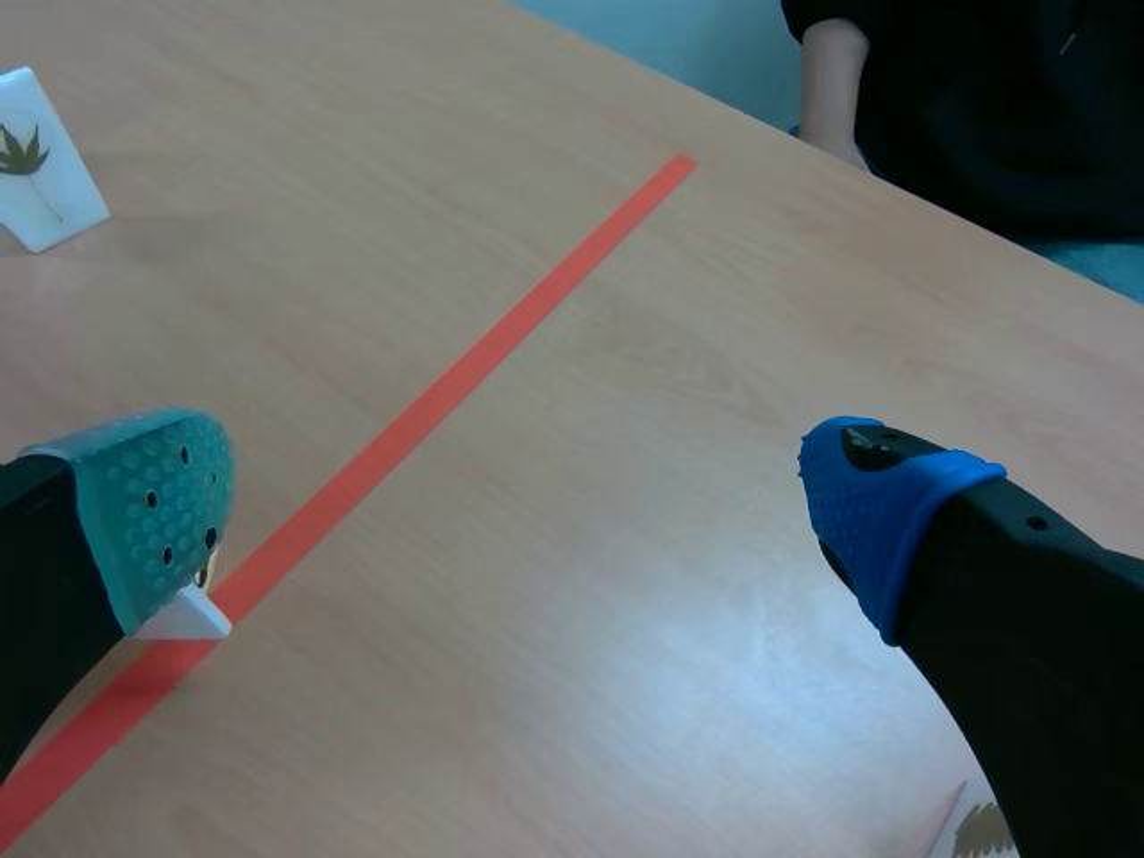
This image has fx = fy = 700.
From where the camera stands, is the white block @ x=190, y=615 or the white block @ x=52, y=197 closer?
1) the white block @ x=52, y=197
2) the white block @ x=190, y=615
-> 2
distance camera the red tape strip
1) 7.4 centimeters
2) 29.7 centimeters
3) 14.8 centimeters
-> 2
